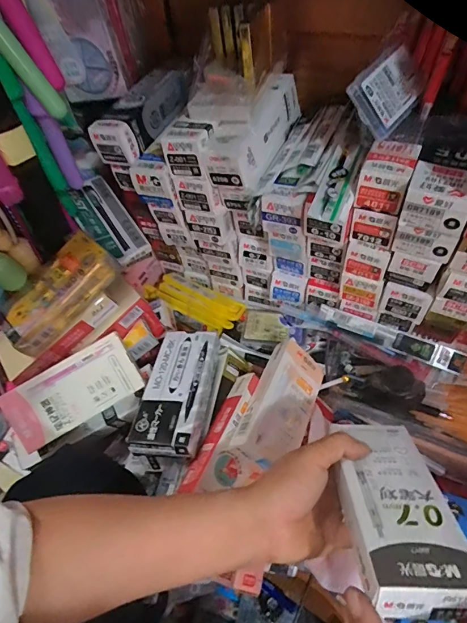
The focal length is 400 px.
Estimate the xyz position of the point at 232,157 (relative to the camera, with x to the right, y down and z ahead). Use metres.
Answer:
(-0.001, -0.157, 0.407)

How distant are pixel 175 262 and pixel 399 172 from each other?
34.9 cm

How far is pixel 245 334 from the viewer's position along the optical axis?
0.538 meters

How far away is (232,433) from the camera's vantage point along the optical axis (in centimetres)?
41.1

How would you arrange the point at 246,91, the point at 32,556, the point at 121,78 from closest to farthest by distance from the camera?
the point at 32,556 → the point at 246,91 → the point at 121,78

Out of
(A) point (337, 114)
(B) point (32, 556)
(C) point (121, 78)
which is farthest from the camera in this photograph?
(C) point (121, 78)

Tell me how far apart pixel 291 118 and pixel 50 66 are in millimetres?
279

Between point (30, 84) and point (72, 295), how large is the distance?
0.212 meters

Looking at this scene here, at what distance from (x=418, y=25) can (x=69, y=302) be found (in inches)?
17.69

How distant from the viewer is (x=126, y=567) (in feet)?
0.927

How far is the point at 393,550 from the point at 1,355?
47.8 cm

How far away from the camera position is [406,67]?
0.383m

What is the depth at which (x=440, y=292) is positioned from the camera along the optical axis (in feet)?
1.368

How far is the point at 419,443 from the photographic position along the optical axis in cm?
47.1

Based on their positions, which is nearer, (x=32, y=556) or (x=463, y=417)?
(x=32, y=556)

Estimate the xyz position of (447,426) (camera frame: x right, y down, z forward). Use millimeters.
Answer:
(256, 137, 478)

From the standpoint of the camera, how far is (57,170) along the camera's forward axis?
486 mm

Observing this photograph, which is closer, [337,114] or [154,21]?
[337,114]

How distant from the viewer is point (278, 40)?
469mm

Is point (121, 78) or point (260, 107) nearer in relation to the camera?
point (260, 107)

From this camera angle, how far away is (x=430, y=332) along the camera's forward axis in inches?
19.41

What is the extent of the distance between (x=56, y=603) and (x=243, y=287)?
1.342 ft

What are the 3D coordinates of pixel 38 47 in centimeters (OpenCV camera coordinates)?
(-20.6, -27.8, 42.2)
